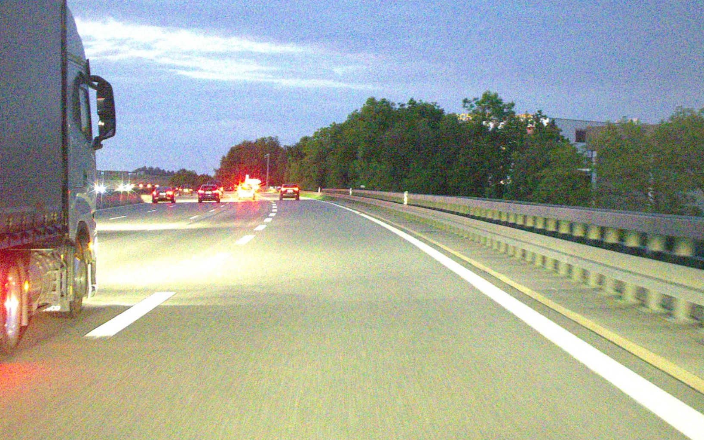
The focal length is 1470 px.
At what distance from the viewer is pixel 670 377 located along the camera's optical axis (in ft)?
36.9

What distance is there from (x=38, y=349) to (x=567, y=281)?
941 cm

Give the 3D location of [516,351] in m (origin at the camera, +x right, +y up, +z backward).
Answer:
(1.46, -1.16, -13.06)

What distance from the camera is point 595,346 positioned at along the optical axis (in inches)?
522

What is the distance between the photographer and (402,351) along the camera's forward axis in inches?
512

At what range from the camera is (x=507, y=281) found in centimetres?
2200

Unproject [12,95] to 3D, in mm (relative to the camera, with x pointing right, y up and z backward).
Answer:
(-2892, 1056, -12560)

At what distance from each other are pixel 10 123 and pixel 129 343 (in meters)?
2.44

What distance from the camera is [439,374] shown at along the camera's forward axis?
11421 millimetres

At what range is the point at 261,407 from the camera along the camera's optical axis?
981 centimetres

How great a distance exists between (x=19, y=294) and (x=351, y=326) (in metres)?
3.52

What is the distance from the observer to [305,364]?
12.1 metres

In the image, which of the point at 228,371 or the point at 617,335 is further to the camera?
the point at 617,335

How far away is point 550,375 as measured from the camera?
11389 millimetres

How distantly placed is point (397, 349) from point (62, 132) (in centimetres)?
437

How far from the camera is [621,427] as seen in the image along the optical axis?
893 centimetres

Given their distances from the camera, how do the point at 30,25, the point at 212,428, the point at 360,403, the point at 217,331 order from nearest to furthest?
the point at 212,428 < the point at 360,403 < the point at 30,25 < the point at 217,331

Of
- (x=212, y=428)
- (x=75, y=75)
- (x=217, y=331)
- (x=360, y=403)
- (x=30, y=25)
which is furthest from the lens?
(x=75, y=75)

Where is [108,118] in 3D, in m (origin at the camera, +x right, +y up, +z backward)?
(-2.73, 1.13, -16.55)

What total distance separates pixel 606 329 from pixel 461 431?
6155 millimetres

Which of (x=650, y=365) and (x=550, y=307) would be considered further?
(x=550, y=307)

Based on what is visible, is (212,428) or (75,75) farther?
(75,75)

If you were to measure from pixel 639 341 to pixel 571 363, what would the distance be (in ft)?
4.43
